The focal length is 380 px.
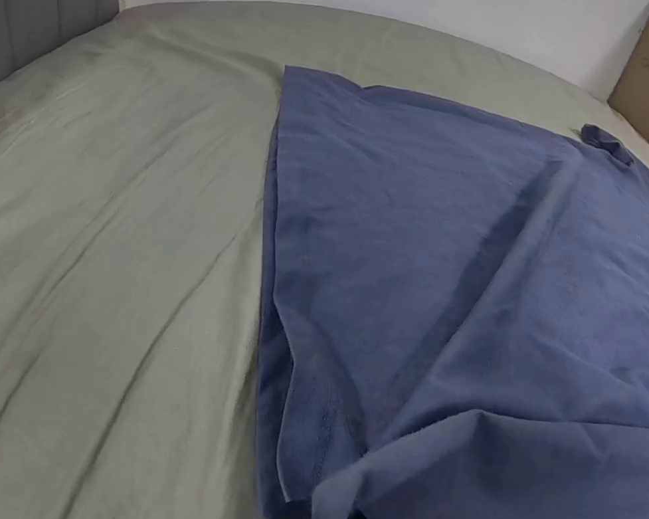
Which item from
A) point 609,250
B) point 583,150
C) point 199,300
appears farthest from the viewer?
point 583,150

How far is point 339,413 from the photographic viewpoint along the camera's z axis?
0.149 metres

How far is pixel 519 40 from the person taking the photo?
0.923 m

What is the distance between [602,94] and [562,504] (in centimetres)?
138.7

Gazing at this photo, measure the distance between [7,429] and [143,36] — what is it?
0.645 m

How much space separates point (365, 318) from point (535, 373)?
9.5 cm

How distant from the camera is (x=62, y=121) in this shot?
31.1 centimetres

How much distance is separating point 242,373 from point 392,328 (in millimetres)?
79

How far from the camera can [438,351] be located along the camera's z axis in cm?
18.1

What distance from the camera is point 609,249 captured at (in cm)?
28.2

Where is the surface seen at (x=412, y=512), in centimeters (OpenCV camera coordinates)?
(3.4, 9.3, 11.6)

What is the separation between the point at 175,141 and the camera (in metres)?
0.287

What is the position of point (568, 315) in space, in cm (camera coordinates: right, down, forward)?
(15.9, 2.9, 21.1)

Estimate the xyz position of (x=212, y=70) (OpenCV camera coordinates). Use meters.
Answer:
(-0.130, -0.231, 0.411)

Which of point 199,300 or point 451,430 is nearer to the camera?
point 451,430

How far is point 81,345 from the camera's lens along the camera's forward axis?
6.17 inches

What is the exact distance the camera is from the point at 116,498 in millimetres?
113

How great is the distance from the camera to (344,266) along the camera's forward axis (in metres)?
0.212

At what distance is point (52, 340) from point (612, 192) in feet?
1.760

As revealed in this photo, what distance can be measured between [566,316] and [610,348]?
41 millimetres

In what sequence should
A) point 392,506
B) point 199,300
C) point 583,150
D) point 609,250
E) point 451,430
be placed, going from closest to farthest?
point 392,506 → point 451,430 → point 199,300 → point 609,250 → point 583,150

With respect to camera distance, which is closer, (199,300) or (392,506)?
(392,506)

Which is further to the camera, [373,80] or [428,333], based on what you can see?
[373,80]
